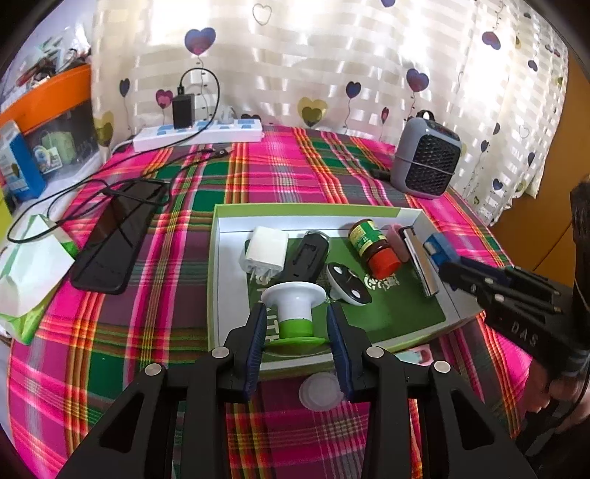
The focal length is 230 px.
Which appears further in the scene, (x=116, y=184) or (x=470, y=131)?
(x=470, y=131)

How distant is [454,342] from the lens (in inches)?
6.73

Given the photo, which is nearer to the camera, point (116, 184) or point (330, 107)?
point (116, 184)

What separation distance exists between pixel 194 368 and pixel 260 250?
0.412 ft

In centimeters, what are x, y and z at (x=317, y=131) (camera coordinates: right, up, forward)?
(5.3, 27.7, 47.6)

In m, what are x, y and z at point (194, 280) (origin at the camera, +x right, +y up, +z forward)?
(-0.085, -0.025, 0.178)

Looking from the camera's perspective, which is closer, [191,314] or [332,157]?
[191,314]

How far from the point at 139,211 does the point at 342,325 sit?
24.0cm

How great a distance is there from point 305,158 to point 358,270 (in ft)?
0.77

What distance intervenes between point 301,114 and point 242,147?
0.640 ft

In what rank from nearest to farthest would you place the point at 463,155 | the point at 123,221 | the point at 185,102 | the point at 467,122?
1. the point at 123,221
2. the point at 185,102
3. the point at 467,122
4. the point at 463,155

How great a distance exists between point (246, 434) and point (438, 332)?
0.16 m

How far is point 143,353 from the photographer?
5.05 inches

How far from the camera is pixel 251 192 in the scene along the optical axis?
27.1 centimetres

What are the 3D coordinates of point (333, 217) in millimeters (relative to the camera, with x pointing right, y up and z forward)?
(40, 33, 230)

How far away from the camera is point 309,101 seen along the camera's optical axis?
1.408ft

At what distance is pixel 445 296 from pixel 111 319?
0.32 metres

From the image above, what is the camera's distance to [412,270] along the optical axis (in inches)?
8.78

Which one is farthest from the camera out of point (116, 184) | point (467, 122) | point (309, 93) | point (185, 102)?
point (467, 122)

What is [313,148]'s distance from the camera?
0.40 m

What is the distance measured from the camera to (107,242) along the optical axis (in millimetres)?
175

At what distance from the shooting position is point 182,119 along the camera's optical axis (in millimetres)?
330

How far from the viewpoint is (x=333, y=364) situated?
0.12 metres
